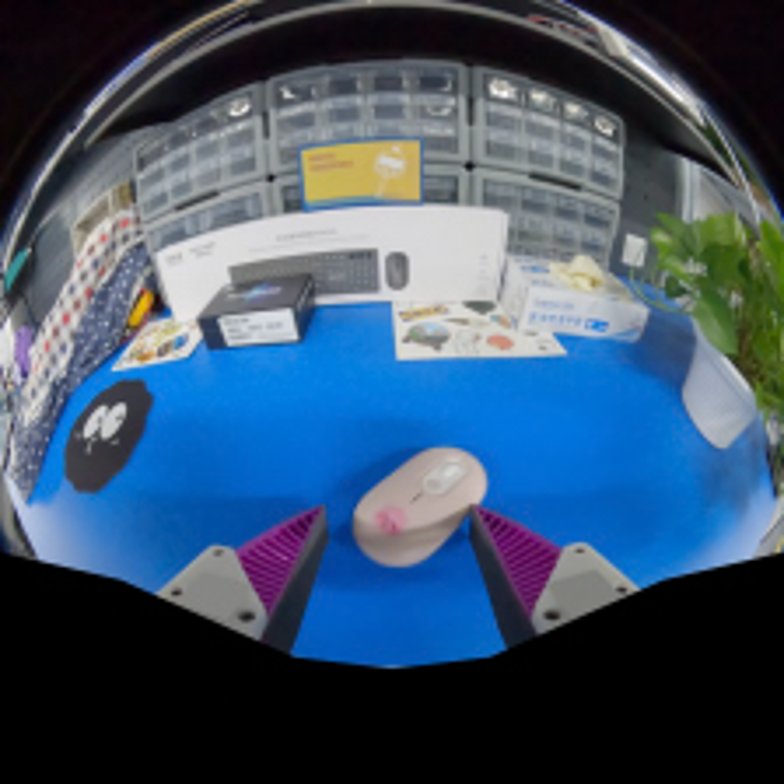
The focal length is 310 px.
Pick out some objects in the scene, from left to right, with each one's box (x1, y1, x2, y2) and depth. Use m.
1. sticker sheet: [112, 318, 203, 371], 0.401 m
2. clear plastic drawer cabinet: [144, 182, 273, 252], 0.368 m
3. white keyboard box: [154, 206, 508, 322], 0.377 m
4. black box: [200, 273, 315, 350], 0.332 m
5. clear plastic drawer cabinet: [273, 164, 469, 214], 0.362 m
6. yellow box: [301, 140, 424, 210], 0.300 m
7. pink computer mouse: [354, 448, 486, 567], 0.174 m
8. sticker sheet: [392, 301, 567, 360], 0.373 m
9. clear plastic drawer cabinet: [472, 168, 620, 270], 0.389 m

